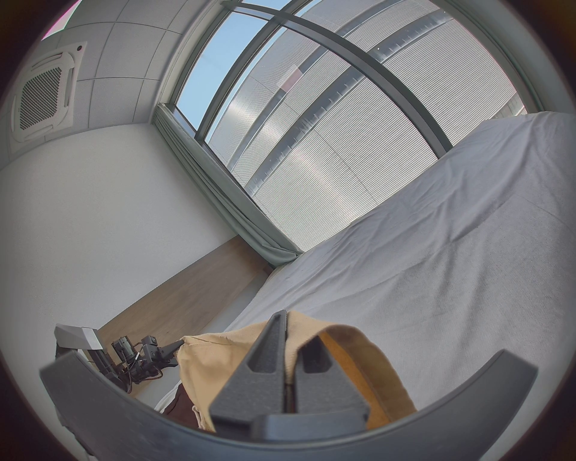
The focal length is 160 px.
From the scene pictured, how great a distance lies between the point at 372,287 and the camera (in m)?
0.350

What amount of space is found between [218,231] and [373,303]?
53.73 inches

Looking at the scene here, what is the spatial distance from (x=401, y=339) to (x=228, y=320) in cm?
106.3

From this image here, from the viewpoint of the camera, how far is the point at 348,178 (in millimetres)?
1018

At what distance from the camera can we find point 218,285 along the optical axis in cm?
103.9

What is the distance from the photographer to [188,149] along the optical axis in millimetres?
1282

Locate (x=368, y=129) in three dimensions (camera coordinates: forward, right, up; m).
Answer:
(0.854, 0.548, 0.680)

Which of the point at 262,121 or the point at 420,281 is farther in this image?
the point at 262,121

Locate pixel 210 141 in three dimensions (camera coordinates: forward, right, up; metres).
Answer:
(1.416, -0.815, 0.952)

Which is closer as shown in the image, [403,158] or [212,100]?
[403,158]

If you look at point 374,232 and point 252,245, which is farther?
point 252,245

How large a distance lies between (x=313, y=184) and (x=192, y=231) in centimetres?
105.7

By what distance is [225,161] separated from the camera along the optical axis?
4.586ft

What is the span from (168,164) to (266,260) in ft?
4.888

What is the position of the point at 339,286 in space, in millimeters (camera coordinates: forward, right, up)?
(473, 170, -181)

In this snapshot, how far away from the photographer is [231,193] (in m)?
1.278

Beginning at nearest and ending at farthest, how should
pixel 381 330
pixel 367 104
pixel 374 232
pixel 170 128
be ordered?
pixel 381 330 → pixel 374 232 → pixel 367 104 → pixel 170 128

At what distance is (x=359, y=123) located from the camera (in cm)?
86.2

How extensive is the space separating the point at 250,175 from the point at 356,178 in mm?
898

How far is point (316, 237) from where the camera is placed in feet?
4.126

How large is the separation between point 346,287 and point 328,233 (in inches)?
31.22

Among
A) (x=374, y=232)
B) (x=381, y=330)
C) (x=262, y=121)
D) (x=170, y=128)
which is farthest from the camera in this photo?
(x=170, y=128)

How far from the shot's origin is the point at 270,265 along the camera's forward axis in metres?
1.467
